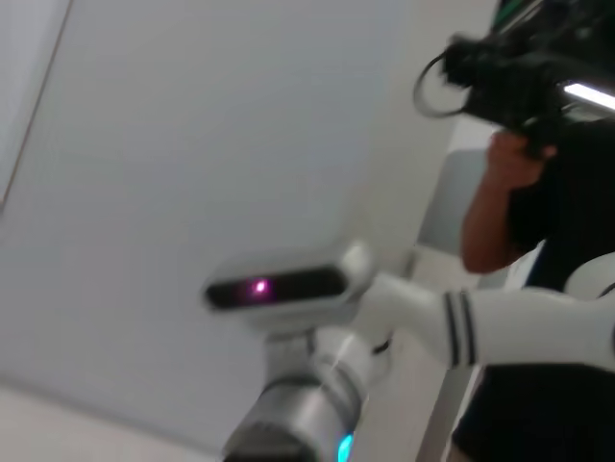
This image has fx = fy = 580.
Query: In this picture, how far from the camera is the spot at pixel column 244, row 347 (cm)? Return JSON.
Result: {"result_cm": 68.9}
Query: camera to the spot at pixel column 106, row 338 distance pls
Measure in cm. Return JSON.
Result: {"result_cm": 68.4}
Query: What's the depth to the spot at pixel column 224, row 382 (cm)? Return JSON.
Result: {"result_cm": 69.3}
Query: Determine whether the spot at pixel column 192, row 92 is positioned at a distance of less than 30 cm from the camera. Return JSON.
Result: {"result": false}
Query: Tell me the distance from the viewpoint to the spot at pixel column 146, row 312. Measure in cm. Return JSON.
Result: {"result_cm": 68.3}
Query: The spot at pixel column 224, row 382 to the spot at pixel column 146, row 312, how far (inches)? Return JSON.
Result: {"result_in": 4.8}
